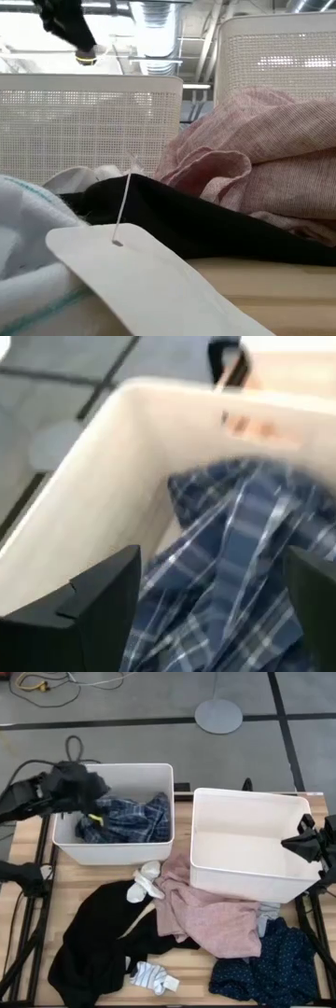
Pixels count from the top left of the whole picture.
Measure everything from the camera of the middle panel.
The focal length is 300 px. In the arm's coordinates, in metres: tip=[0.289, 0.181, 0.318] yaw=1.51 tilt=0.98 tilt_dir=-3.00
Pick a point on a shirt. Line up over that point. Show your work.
Shirt: at (244, 560)
Where the gripper would land: (261, 646)
Error right in the picture ≈ -0.002 m
Error up in the picture ≈ 0.060 m
Picture right, in the arm's axes = (cos(yaw), sin(yaw)) = (cos(1.51), sin(1.51)) = (0.061, 0.998)
Picture up, in the arm's axes = (-sin(yaw), cos(yaw)) = (-0.998, 0.061)
Move = error right × picture right + error up × picture up = -0.002 × (0.061, 0.998) + 0.060 × (-0.998, 0.061) = (-0.060, 0.002) m
Target = tip + move = (0.289, 0.181) + (-0.060, 0.002) = (0.229, 0.183) m
Length of the move = √((-0.060)² + 0.002²) = 0.060 m
Lined up to begin with (within 0.02 m)? 0.060 ≥ 0.02, so no
